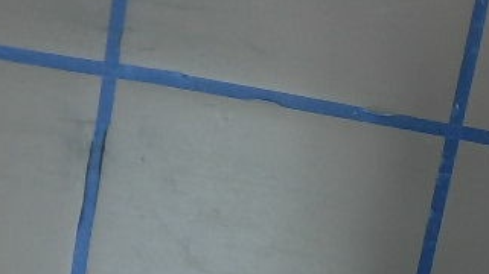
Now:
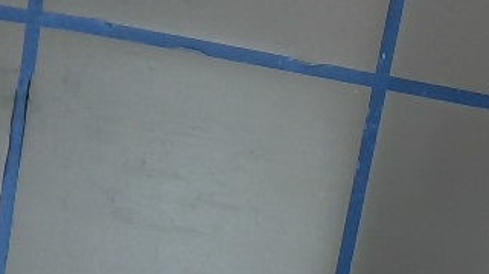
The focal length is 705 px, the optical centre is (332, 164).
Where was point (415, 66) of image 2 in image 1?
[488, 116]
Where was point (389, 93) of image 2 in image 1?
[462, 143]
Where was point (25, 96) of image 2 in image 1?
[100, 147]
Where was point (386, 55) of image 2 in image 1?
[459, 105]
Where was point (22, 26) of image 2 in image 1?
[98, 79]
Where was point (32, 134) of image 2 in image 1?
[107, 185]
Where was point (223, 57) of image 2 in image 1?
[298, 108]
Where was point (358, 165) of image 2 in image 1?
[431, 213]
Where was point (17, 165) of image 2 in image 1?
[92, 215]
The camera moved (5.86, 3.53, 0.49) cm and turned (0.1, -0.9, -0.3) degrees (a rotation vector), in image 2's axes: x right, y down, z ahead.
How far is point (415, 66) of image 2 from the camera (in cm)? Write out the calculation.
Same point in image 1: (488, 116)
Lens distortion: small
Without the rotation = (488, 116) rotated by (-0.1, 0.9, 0.3) degrees = (500, 118)
Shift in x = 500 − 415 = 85 px
Pixels from centre = 500 − 332 = 168 px
Depth = (focal length × move right − pixels from centre × move ahead) / shift = (705 × 5.86 − 168 × 0.49) / 85 = (4131.3 − 82.32) / 85 = 4048.98 / 85 = 47.6 cm
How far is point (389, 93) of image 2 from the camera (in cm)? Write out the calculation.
Same point in image 1: (462, 143)
Lens distortion: small
Without the rotation = (462, 143) rotated by (-0.1, 0.9, 0.3) degrees = (474, 145)
Shift in x = 474 − 389 = 85 px
Pixels from centre = 474 − 332 = 142 px
Depth = (focal length × move right − pixels from centre × move ahead) / shift = (705 × 5.86 − 142 × 0.49) / 85 = (4131.3 − 69.58) / 85 = 4061.72 / 85 = 47.8 cm
